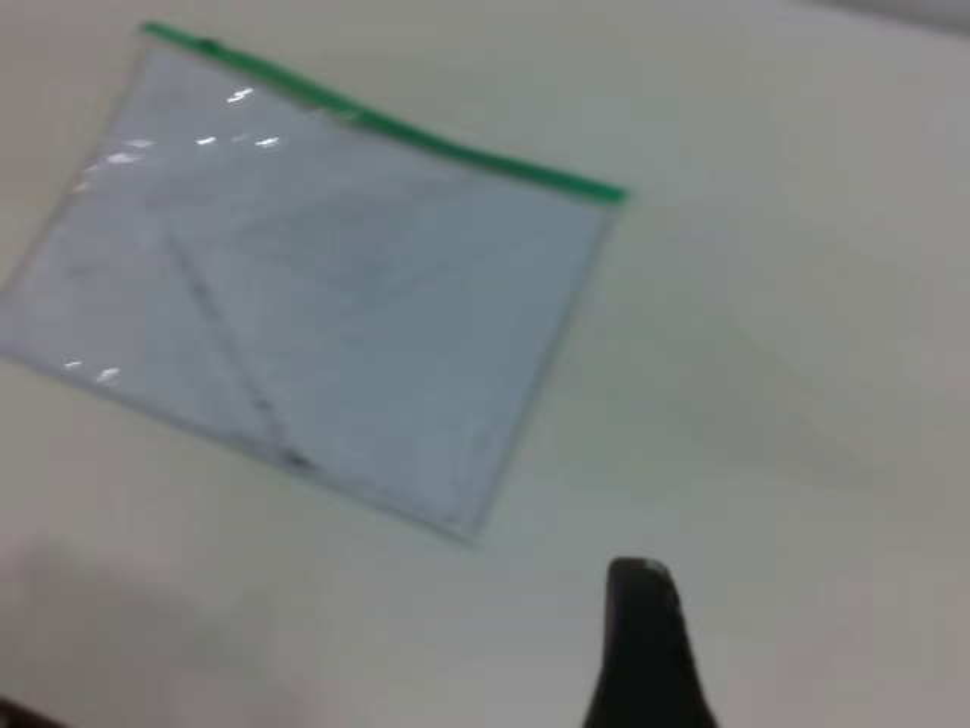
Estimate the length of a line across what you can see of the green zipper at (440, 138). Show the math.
Real size: about 33.3 cm
Endpoints: (142, 30), (615, 202)
Apparent size = sqrt((615 - 142)^2 + (202 - 30)^2) = 503 px
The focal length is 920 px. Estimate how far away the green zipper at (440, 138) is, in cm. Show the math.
Depth = focal length * real size / apparent size = 920 * 33.3 / 503 = 60.9 cm
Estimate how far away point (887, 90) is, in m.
0.569
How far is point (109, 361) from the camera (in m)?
0.517
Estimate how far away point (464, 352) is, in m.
0.507
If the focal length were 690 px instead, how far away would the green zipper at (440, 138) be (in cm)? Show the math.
Depth = focal length * real size / apparent size = 690 * 33.3 / 503 = 45.7 cm
